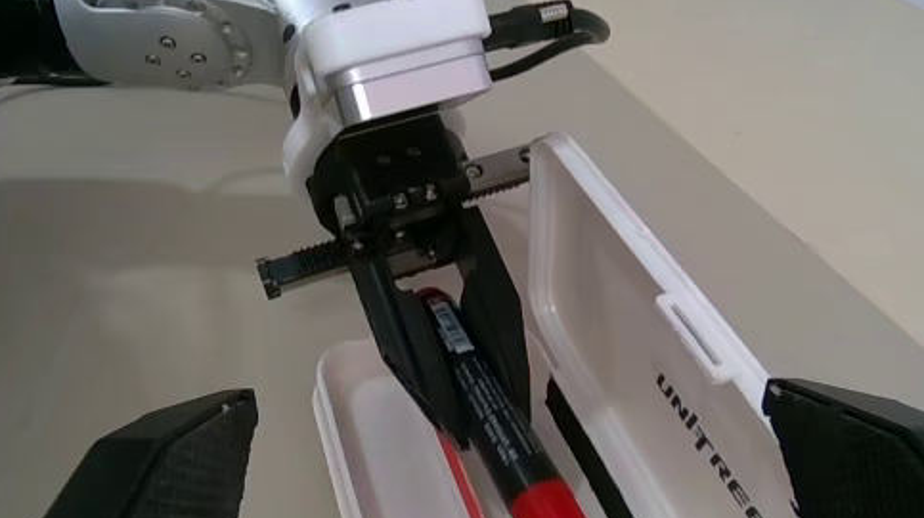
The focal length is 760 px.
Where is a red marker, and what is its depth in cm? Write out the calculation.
Pixel: (540, 503)
Opposite edges: (486, 463), (534, 436)
Apparent size = sqrt((534 - 486)**2 + (463 - 436)**2) = 55 px
Actual size ~ 1.6 cm
Depth = focal length * actual size / apparent size = 760 * 1.6 / 55 = 22.1 cm
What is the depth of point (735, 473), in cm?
20.6
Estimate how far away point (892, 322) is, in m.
0.36
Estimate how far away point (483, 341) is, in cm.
23.3
